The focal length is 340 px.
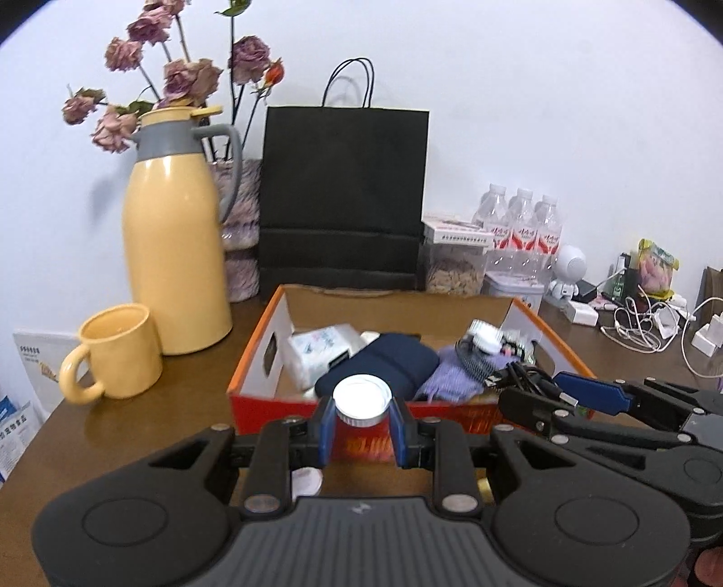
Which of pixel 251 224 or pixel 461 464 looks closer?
pixel 461 464

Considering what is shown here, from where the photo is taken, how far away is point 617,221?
60.1cm

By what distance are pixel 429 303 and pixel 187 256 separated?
31.1 centimetres

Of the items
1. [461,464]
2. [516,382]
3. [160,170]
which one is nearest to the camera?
[461,464]

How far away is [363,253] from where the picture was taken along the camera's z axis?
0.52 metres

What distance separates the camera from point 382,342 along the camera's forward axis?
0.34 metres

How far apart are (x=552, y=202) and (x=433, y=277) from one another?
0.31 metres

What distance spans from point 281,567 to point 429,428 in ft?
0.24

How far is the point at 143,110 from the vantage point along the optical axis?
1.165 ft

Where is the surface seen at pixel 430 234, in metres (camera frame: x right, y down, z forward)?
(0.099, -0.133, 0.467)

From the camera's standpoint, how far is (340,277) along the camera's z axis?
53.0 cm

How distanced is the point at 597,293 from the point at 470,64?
1.934ft

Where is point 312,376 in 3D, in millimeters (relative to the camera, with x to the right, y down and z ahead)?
(-49, 50, 325)

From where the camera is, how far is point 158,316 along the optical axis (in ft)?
1.17

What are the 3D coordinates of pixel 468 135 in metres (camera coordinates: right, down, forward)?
(0.198, -0.354, 0.529)

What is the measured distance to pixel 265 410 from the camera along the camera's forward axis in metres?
0.23

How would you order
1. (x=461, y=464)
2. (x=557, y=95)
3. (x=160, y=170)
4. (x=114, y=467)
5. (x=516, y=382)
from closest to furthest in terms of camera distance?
1. (x=461, y=464)
2. (x=516, y=382)
3. (x=114, y=467)
4. (x=160, y=170)
5. (x=557, y=95)

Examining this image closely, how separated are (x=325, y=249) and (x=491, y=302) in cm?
26.1

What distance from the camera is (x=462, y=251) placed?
1.635ft

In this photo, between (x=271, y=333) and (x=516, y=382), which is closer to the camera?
(x=516, y=382)

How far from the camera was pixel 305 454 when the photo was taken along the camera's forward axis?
0.10 m

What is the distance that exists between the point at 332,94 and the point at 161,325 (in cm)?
47.1

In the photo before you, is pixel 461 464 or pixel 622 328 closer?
pixel 461 464
